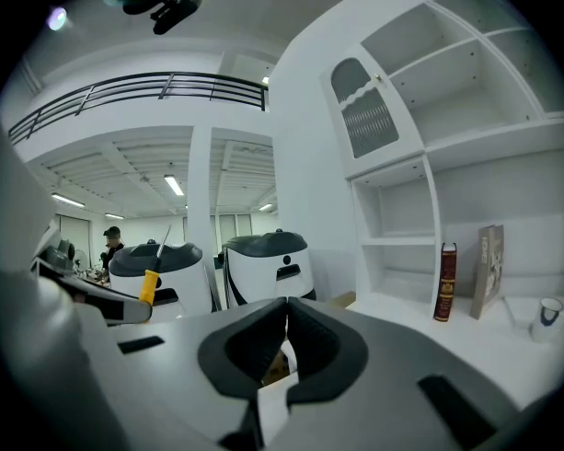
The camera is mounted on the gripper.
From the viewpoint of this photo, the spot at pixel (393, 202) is 54.5 centimeters away.
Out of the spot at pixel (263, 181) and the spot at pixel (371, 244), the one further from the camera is the spot at pixel (263, 181).
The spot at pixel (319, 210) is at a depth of 106.0 centimeters.
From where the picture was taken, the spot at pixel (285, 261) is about 79.3 centimeters away.
